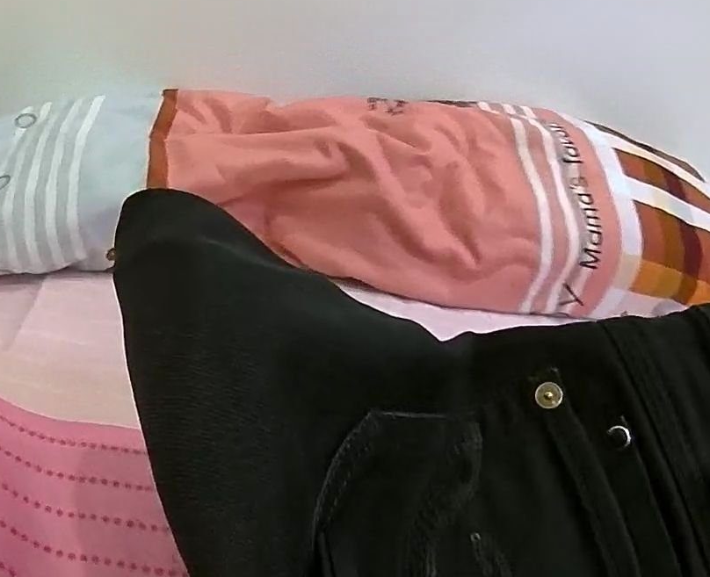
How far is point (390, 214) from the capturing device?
36.6 centimetres

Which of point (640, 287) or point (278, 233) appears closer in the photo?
point (278, 233)

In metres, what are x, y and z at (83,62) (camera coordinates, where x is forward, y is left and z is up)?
(0.402, 0.223, 0.210)

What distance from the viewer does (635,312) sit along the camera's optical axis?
432mm

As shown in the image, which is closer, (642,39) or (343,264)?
(343,264)

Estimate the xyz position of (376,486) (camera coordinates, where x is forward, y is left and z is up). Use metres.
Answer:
(0.129, -0.006, -0.049)

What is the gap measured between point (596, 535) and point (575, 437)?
0.107 ft

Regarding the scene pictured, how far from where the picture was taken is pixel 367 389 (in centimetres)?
14.6

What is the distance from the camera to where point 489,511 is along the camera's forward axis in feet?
0.447

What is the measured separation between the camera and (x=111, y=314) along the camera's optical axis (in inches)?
11.97

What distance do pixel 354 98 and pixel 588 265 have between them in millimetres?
223

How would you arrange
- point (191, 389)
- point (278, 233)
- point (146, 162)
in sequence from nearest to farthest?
point (191, 389)
point (146, 162)
point (278, 233)

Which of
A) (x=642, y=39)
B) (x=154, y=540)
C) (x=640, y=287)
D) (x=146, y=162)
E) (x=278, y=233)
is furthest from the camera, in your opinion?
(x=642, y=39)

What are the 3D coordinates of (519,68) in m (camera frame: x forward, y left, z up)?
(0.470, -0.160, 0.213)

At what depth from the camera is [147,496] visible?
0.212m

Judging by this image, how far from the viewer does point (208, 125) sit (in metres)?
0.386

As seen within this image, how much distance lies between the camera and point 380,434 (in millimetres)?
140

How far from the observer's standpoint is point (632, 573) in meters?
0.128

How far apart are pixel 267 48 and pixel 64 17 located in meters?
0.178

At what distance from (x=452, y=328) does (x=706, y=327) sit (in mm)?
198

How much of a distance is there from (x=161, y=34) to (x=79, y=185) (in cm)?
18.3

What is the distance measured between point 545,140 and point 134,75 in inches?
13.55

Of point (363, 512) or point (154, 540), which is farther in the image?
point (154, 540)
